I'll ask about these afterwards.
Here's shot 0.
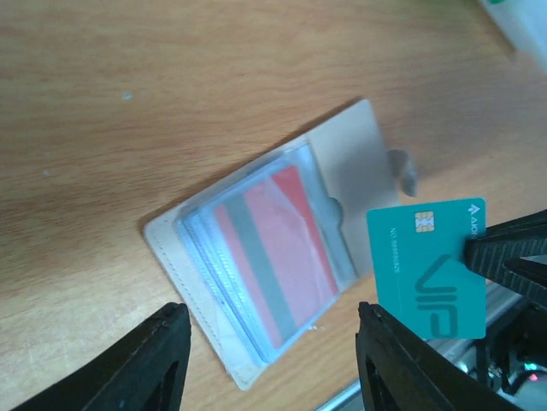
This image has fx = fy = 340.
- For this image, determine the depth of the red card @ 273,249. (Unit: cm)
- 17.7 centimetres
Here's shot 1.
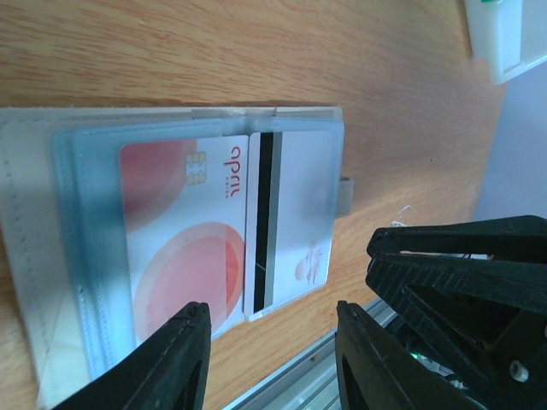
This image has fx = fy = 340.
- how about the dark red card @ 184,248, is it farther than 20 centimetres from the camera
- no
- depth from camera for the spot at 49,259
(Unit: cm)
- 9.2 centimetres
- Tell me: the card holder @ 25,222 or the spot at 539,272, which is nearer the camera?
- the card holder @ 25,222
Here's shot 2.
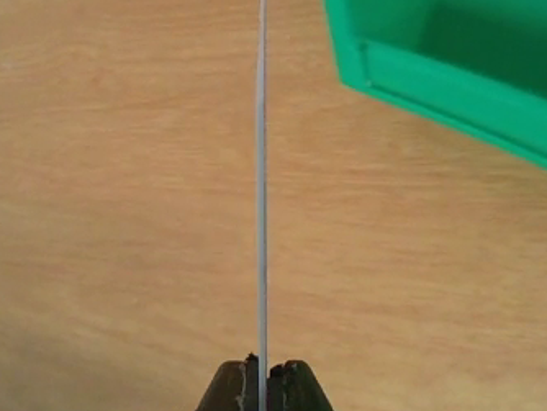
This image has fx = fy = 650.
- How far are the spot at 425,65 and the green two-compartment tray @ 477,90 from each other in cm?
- 2.3 centimetres
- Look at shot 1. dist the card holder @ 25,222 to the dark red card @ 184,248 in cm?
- 4.9 centimetres
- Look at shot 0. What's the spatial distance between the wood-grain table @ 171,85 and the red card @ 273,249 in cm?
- 9.4 centimetres
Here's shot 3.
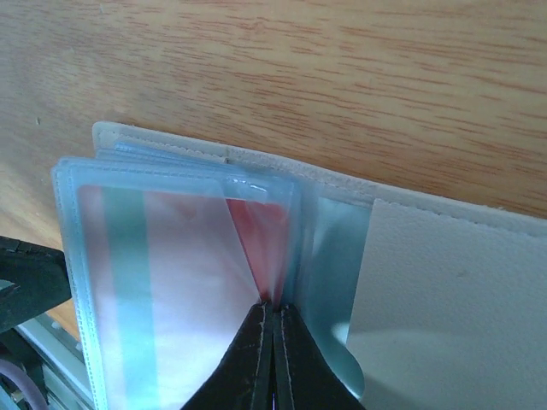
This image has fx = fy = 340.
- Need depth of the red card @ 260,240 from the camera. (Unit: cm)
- 8.9 centimetres
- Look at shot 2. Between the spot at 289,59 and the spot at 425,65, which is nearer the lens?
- the spot at 425,65
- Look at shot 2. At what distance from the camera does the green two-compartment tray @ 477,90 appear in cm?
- 22.6 centimetres
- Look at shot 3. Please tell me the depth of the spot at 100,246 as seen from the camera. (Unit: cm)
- 9.7 centimetres
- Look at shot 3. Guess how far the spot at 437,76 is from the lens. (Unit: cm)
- 6.3 centimetres
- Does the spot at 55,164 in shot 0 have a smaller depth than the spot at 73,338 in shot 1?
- no
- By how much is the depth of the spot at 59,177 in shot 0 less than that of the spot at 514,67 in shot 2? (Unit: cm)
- 13.2 centimetres
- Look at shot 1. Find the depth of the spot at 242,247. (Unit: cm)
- 14.4 centimetres
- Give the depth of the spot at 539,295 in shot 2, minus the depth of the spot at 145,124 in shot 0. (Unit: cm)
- 10.9 centimetres
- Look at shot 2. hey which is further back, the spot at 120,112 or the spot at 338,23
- the spot at 120,112
